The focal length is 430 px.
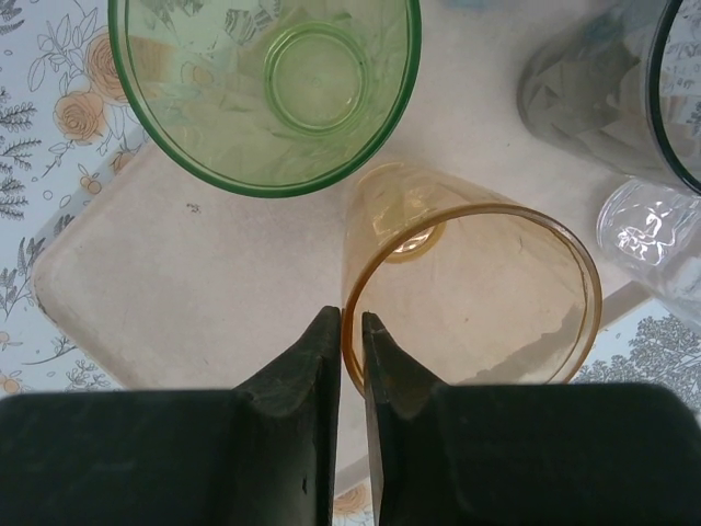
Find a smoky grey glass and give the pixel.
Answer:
(613, 99)

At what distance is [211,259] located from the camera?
281 mm

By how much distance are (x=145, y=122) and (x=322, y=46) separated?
148 millimetres

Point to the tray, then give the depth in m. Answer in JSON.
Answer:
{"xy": [187, 285], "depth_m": 0.287}

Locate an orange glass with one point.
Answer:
(471, 297)

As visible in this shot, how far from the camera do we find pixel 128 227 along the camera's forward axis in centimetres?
27.6

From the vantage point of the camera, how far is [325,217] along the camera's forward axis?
10.59 inches

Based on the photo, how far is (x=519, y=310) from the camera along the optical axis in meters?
0.16

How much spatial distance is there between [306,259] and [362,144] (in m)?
0.16

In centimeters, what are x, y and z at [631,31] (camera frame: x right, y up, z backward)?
(8.3, 6.7, -12.3)

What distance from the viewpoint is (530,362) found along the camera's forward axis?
0.490 feet

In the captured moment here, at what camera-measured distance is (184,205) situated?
0.27 metres

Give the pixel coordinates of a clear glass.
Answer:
[657,242]

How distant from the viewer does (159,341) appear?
302mm

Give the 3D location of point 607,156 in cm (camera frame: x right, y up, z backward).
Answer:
(9.8, 4.0, -15.9)

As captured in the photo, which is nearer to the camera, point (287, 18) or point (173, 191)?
point (287, 18)

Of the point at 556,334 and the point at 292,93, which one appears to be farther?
the point at 292,93

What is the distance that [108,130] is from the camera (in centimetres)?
26.0

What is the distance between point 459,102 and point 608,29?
0.11 meters

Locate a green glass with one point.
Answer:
(264, 99)

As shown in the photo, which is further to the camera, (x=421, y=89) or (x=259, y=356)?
(x=259, y=356)
